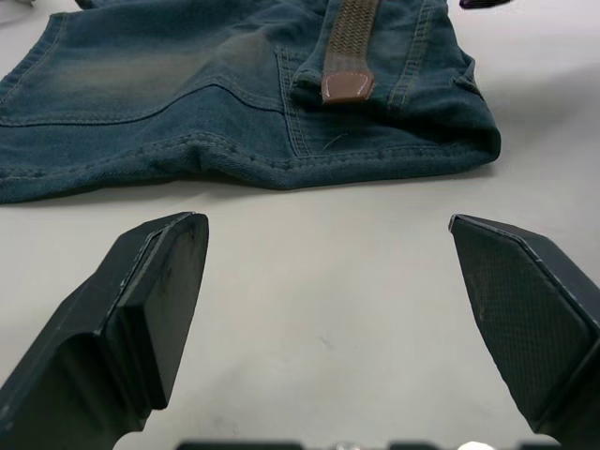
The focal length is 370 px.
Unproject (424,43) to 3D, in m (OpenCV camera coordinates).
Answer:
(0.085, -0.123, 0.249)

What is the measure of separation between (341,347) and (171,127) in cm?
15.2

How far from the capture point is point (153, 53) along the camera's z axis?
30.9cm

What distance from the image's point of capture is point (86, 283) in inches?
2.43

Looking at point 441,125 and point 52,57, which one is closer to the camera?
point 441,125

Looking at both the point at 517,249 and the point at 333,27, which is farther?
the point at 333,27

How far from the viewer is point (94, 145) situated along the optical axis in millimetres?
222

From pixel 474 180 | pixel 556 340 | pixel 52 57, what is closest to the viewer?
pixel 556 340

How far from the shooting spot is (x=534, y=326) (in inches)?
2.60

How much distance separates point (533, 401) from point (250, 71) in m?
0.24

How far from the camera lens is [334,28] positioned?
0.26 metres

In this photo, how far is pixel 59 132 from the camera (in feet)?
0.76

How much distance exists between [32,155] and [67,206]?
0.159 ft

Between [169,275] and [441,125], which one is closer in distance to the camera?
[169,275]

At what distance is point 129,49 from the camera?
312 mm

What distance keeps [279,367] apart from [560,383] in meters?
0.10

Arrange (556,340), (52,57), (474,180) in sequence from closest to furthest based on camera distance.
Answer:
(556,340) → (474,180) → (52,57)

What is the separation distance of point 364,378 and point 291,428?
1.21 inches

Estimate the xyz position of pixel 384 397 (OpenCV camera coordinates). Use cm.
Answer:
(2.9, 6.0, 12.5)

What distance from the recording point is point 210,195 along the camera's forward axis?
202 mm

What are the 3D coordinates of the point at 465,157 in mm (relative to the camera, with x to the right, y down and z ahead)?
(95, -38, 211)

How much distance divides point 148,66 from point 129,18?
0.06m

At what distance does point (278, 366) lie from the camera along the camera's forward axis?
0.448 feet
